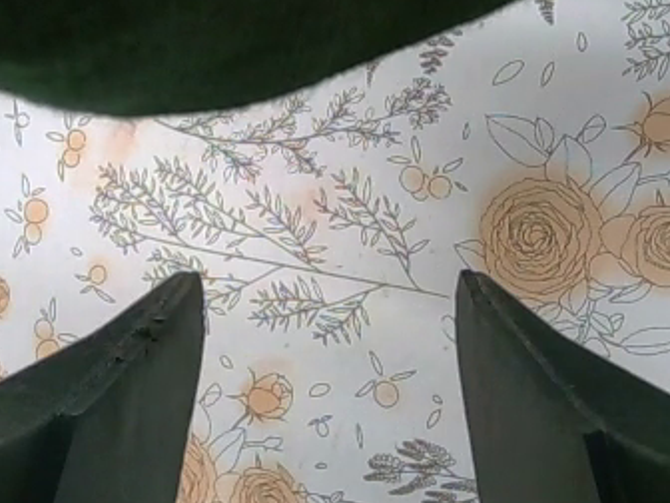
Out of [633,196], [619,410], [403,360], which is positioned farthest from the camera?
[403,360]

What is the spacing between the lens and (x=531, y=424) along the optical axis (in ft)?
0.305

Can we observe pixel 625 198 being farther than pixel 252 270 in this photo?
No

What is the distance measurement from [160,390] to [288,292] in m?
0.182

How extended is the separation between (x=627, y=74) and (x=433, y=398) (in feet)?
0.417

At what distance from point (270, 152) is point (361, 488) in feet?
0.419

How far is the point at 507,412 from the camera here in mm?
107

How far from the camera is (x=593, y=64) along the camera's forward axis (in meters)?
0.257

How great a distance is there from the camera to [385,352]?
284 millimetres

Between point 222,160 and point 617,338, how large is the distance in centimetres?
15.9

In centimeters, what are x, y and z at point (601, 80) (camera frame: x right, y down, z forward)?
(8.8, -5.7, 25.6)

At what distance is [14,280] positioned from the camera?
34.5 cm

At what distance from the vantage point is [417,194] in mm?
279

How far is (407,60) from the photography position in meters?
0.279

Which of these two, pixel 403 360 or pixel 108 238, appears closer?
pixel 403 360

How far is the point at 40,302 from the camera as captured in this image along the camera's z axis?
13.38 inches

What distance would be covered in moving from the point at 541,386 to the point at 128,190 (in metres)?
0.259

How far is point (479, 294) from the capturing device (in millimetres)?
139

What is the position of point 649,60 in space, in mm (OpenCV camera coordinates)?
(102, -62, 250)

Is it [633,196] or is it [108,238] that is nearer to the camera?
[633,196]

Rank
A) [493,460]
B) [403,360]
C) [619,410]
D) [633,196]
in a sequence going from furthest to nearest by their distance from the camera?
1. [403,360]
2. [633,196]
3. [493,460]
4. [619,410]

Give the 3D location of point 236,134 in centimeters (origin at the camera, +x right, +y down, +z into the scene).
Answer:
(-3.9, -4.6, 30.5)
